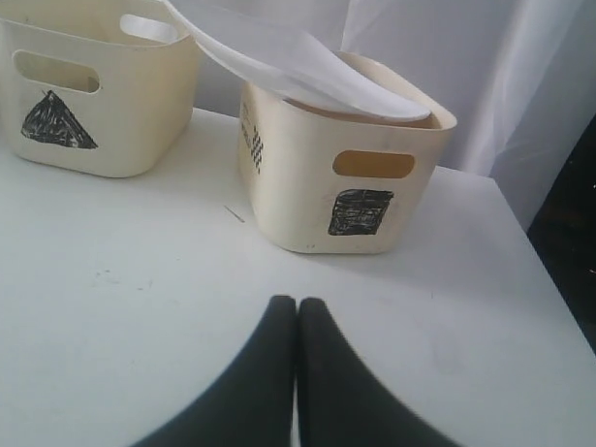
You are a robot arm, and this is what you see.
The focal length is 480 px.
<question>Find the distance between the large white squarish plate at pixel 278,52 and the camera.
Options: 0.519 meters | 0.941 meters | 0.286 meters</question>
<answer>0.519 meters</answer>
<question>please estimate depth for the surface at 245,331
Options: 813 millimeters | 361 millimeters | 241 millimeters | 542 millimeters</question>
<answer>361 millimeters</answer>
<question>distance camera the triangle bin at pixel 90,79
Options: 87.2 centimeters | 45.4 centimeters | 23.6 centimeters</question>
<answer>45.4 centimeters</answer>
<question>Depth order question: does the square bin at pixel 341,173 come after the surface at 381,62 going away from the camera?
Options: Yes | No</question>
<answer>No</answer>
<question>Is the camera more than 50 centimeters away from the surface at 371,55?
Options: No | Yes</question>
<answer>Yes</answer>
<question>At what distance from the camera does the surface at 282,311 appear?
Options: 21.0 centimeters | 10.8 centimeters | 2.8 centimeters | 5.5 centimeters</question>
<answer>10.8 centimeters</answer>
